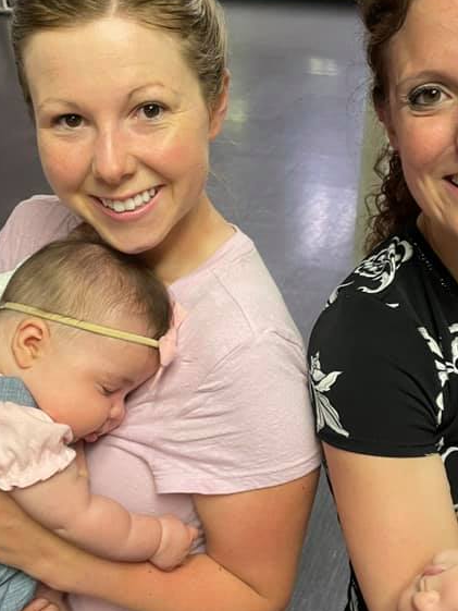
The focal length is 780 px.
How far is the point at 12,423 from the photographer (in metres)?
0.92

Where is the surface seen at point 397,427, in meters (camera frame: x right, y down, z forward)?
(0.21, 0.15, 0.94)

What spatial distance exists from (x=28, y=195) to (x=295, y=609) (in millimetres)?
3421

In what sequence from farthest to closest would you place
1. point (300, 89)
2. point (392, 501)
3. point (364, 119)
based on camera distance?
point (300, 89) → point (364, 119) → point (392, 501)

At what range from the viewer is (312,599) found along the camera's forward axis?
2284 millimetres

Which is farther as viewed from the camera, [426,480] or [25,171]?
[25,171]

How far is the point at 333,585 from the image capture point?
233 centimetres

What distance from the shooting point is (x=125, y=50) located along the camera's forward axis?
3.07 ft

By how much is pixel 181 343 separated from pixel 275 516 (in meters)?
0.25

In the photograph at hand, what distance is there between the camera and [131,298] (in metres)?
0.99

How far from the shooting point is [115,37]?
0.93m

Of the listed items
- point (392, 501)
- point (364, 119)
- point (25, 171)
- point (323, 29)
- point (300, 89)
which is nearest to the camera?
point (392, 501)

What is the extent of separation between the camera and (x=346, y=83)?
747 centimetres

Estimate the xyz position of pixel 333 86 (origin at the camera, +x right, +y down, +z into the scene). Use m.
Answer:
(0.98, -2.03, 7.42)

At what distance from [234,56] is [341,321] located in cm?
799

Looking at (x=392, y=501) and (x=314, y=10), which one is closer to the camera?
(x=392, y=501)

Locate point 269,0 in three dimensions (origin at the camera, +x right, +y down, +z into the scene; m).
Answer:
(0.61, -4.50, 11.93)

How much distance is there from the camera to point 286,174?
543cm

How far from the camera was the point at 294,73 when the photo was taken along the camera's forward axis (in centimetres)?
790

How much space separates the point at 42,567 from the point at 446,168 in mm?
710

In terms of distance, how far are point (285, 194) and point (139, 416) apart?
13.9 ft

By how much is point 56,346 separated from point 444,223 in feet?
1.72

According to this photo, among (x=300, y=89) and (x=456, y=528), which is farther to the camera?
(x=300, y=89)
